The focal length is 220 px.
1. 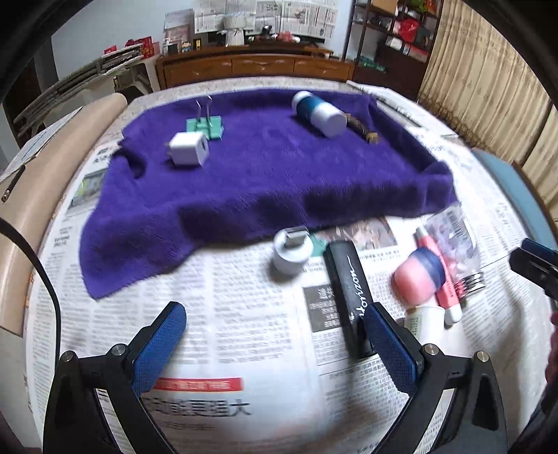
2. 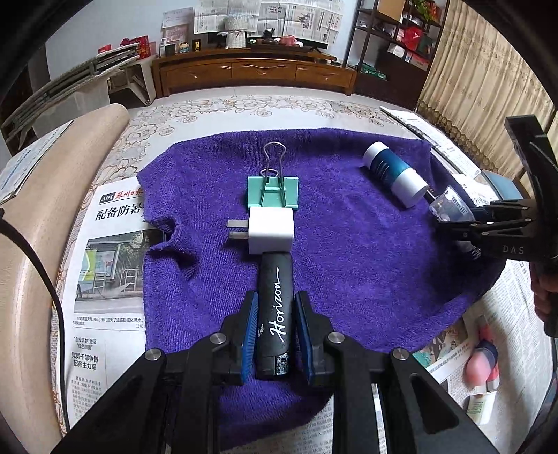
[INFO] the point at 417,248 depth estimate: 17.0 centimetres
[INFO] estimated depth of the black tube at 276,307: 11.7 centimetres
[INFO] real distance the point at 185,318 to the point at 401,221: 20.0 centimetres
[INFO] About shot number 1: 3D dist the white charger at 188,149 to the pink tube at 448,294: 25.2 centimetres
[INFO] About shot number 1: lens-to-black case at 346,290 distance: 12.4 centimetres
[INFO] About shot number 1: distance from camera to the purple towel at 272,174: 18.4 centimetres
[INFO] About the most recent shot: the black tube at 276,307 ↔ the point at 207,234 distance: 7.6 centimetres
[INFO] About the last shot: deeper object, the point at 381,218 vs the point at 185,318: The point at 381,218
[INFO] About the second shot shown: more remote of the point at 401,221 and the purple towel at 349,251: The point at 401,221
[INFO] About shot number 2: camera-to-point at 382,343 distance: 12.1 centimetres
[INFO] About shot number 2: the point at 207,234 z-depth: 15.5 centimetres
